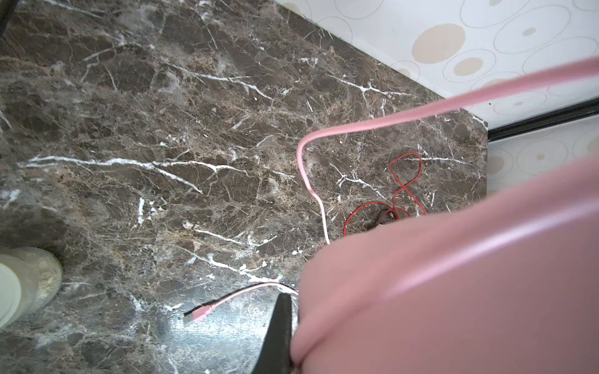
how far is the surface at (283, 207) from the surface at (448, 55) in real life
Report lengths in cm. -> 52.8 centimetres.
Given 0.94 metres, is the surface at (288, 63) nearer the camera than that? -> Yes.
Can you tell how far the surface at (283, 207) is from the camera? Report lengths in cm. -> 42.0 centimetres.
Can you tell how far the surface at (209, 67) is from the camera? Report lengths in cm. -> 39.6 centimetres.
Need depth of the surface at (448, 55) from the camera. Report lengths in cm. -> 51.0 centimetres.
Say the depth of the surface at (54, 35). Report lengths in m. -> 0.320 metres.
